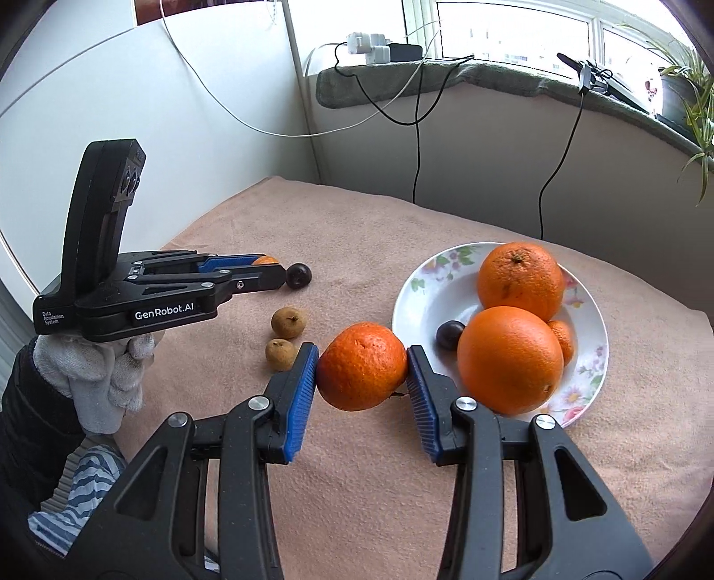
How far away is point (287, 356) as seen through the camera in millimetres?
200

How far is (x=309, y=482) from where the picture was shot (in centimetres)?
14.4

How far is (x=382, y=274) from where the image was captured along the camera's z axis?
0.272m

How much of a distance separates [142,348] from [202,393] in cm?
7.9

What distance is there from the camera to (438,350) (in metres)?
0.195

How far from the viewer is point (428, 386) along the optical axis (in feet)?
0.283

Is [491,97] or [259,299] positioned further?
[491,97]

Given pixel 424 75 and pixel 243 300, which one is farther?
pixel 424 75

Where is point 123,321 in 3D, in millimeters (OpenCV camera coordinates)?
(-114, 19, 96)

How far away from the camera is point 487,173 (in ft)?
1.275

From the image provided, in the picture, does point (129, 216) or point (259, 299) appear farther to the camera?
point (129, 216)

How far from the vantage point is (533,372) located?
11.6 centimetres

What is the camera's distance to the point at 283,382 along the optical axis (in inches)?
3.57

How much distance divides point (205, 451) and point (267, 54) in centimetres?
60.3

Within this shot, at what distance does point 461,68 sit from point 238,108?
38.4 centimetres

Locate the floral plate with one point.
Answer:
(588,379)

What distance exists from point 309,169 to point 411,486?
632 mm

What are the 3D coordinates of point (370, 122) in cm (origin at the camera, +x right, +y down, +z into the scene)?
(2.2, -30.1, 45.4)

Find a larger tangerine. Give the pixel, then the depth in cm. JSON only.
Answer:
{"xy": [363, 366], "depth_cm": 9.9}
